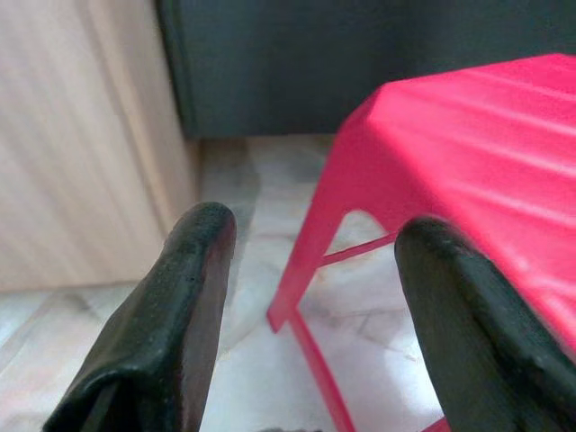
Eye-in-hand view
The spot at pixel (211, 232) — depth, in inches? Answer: around 3.3 in
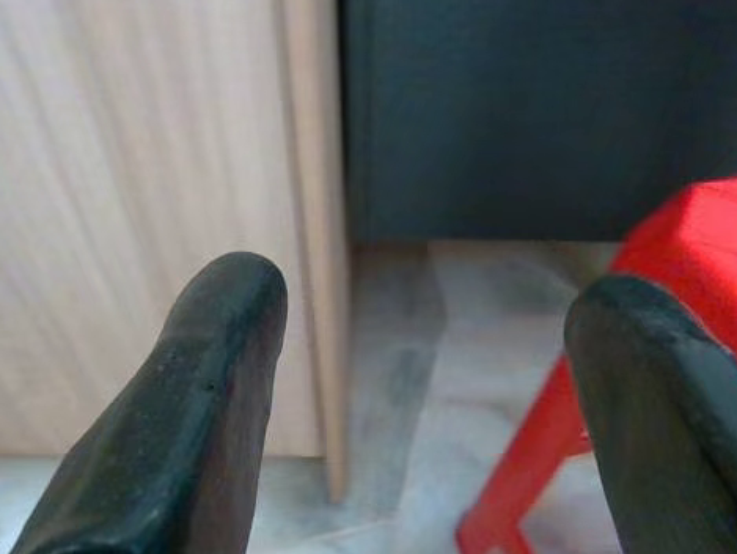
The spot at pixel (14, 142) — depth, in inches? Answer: around 13.9 in
